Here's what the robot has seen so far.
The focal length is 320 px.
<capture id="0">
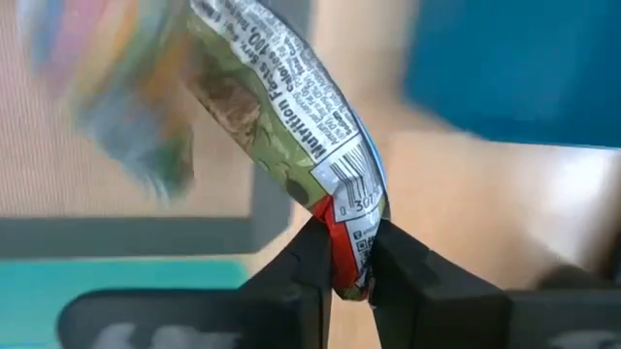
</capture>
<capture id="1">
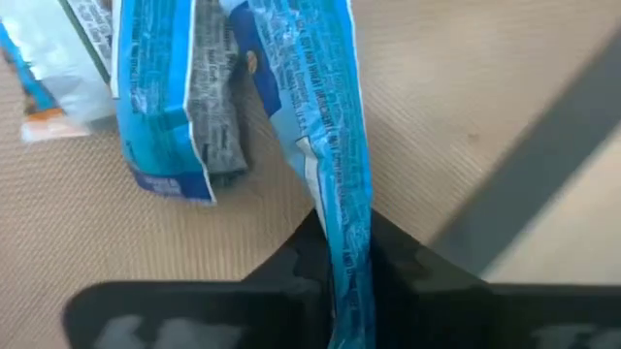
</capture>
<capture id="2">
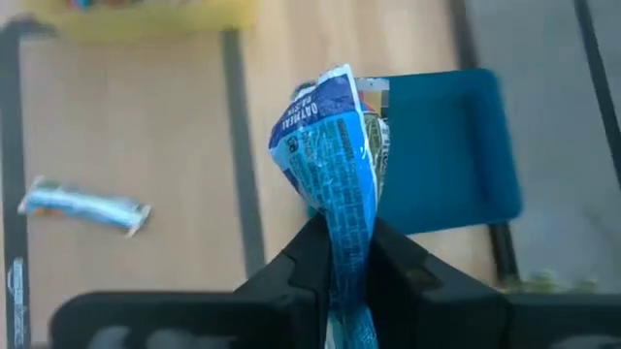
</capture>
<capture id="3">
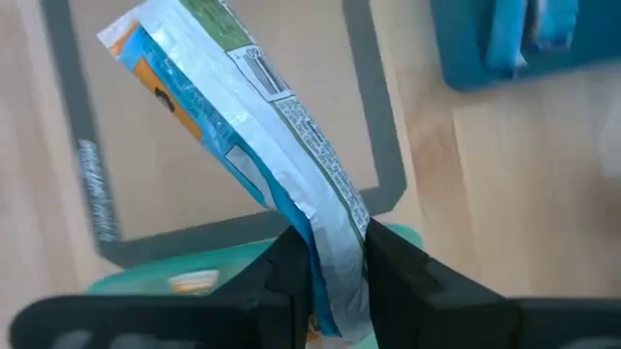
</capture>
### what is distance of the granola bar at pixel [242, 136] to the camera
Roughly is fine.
Approx. 83 mm

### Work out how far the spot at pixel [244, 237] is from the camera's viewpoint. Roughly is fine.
Approx. 295 mm

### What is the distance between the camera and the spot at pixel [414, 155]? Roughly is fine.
Approx. 300 mm

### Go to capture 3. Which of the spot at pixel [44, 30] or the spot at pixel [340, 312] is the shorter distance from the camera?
The spot at pixel [340, 312]

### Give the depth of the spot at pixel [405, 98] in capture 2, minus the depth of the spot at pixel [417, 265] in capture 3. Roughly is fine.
354 mm

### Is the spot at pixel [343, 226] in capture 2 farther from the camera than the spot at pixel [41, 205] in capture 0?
No

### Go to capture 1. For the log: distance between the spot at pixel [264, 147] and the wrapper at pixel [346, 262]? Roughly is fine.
Approx. 51 mm

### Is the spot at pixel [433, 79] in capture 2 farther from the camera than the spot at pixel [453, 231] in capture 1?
Yes

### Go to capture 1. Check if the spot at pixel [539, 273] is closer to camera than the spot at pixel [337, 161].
No

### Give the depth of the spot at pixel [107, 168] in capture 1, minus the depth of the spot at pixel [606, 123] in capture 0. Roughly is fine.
-135 mm

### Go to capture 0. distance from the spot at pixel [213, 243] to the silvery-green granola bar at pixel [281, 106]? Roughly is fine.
Approx. 143 mm

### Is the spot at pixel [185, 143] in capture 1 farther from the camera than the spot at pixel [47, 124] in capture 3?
No

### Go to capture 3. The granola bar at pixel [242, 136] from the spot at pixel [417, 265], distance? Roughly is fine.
Approx. 53 mm

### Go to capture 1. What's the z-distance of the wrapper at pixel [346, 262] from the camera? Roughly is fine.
Approx. 81 mm

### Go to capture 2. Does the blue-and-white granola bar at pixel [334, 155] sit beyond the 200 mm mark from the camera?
No

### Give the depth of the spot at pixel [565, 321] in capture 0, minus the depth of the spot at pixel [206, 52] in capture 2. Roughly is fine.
-381 mm

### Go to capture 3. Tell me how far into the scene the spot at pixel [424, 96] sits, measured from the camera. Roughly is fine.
Approx. 298 mm

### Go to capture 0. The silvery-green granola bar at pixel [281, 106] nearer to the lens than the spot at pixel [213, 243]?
Yes

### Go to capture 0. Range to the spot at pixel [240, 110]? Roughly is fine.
Approx. 87 mm

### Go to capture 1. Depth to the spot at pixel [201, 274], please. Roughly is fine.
Approx. 117 mm

